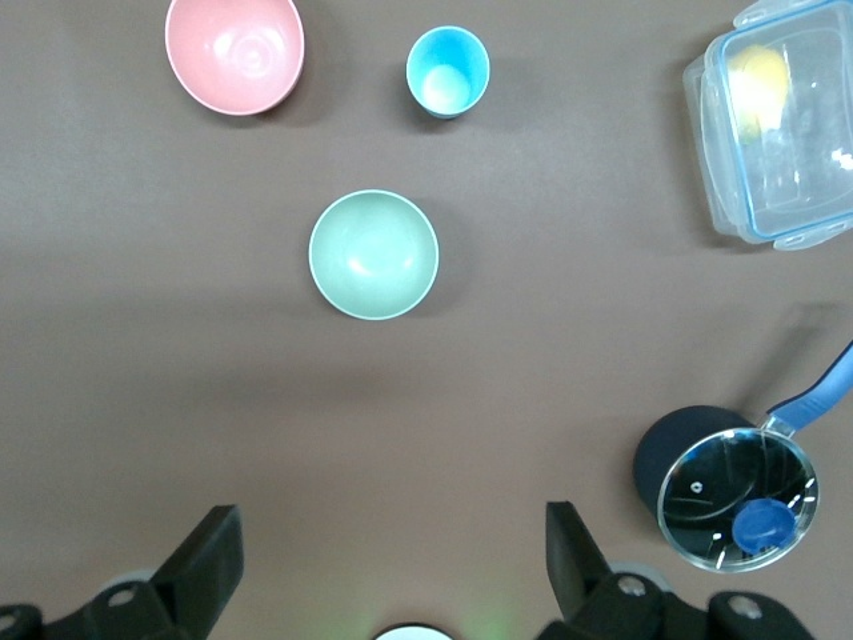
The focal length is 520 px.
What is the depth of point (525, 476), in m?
0.651
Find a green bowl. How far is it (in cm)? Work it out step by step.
Position in the image: (375, 246)
Edges: (373, 190), (373, 319)
Size in the image = 319 - 190 = 129 px
Actual size ≈ 13.9 cm
Depth = focal length * actual size / size in the image = 520 * 13.9 / 129 = 56.0 cm
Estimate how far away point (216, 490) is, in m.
0.657
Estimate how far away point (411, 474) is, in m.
0.652
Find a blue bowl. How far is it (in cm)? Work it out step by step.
Position in the image: (448, 59)
Edges: (417, 101), (478, 40)
Size in the image = sqrt((478 - 417)^2 + (101 - 40)^2) = 86 px
Actual size ≈ 8.5 cm
Depth = focal length * actual size / size in the image = 520 * 8.5 / 86 = 51.4 cm
